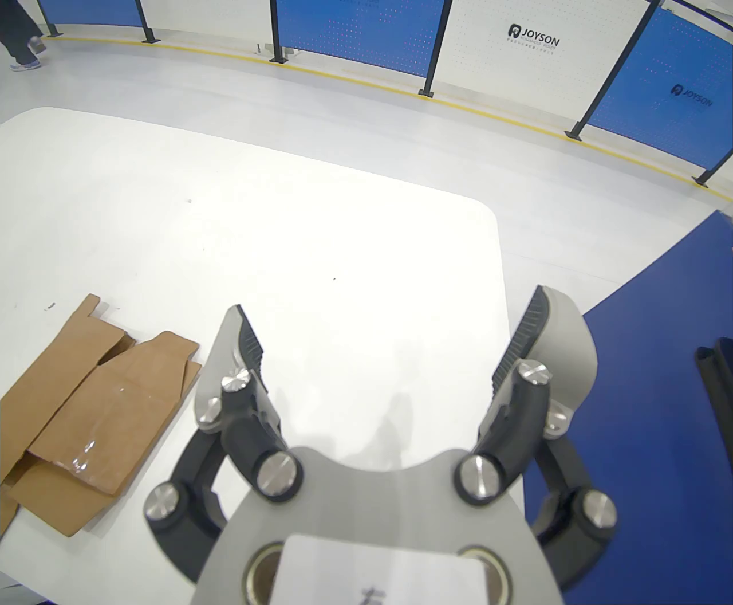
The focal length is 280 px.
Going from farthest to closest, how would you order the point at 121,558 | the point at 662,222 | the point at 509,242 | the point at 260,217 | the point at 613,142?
the point at 613,142, the point at 662,222, the point at 509,242, the point at 260,217, the point at 121,558

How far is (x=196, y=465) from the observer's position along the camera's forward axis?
7.1cm

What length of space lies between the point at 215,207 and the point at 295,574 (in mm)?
450

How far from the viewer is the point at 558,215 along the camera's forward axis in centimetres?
183.9

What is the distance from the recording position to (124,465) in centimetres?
19.9

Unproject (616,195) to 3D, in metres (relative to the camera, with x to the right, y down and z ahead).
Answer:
(1.908, -0.750, 2.146)

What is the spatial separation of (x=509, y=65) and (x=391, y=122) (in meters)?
1.09

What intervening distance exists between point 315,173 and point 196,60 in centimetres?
313.5

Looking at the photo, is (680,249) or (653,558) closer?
(653,558)

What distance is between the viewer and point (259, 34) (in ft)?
7.98

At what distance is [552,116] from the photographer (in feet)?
8.06

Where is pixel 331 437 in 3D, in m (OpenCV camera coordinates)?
(-0.040, 0.133, 0.247)

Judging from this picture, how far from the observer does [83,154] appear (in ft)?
1.37

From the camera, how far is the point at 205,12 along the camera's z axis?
2.35 m

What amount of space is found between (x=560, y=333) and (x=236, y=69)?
3.34 meters

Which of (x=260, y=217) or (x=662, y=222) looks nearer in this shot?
(x=260, y=217)

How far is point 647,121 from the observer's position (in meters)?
2.22

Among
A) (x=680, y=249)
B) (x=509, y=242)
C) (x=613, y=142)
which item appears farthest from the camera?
(x=613, y=142)

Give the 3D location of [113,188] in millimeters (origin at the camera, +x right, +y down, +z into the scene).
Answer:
(-394, -152, 384)

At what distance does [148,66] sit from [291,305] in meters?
3.35

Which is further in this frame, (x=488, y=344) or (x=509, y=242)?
(x=509, y=242)

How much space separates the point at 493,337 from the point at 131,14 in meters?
4.36

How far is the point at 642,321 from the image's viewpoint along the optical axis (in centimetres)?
28.3
